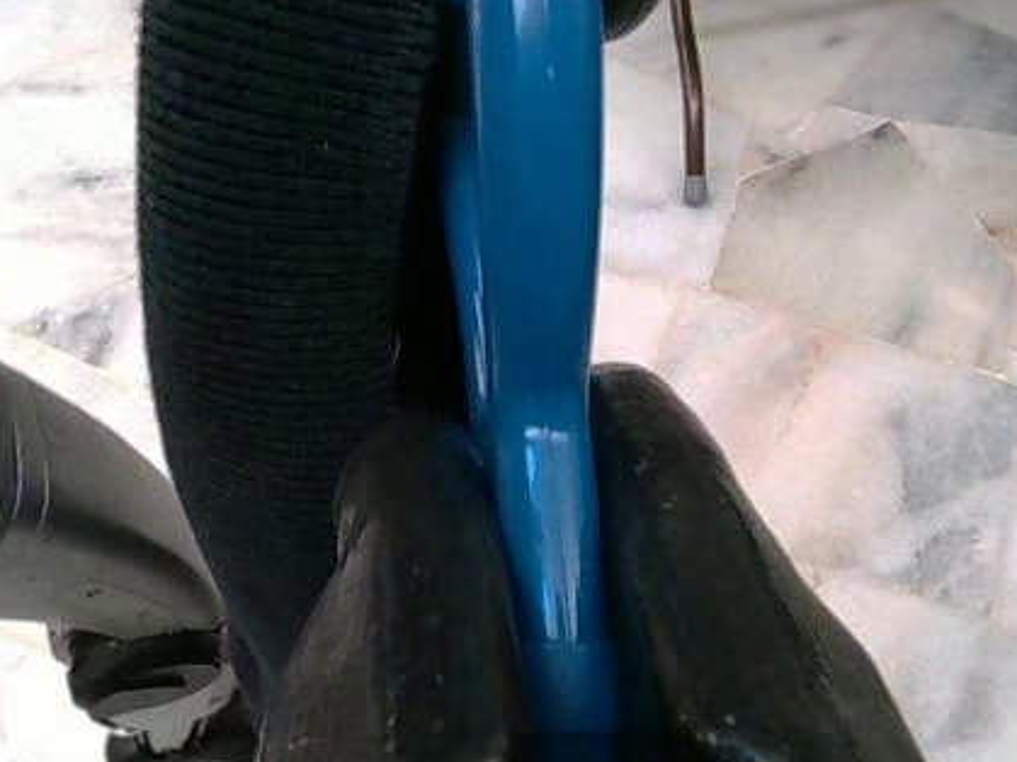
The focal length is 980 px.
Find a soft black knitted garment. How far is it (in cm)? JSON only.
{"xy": [285, 64], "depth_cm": 7.5}
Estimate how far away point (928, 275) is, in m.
1.028
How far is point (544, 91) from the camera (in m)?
0.066
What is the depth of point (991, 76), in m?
1.159
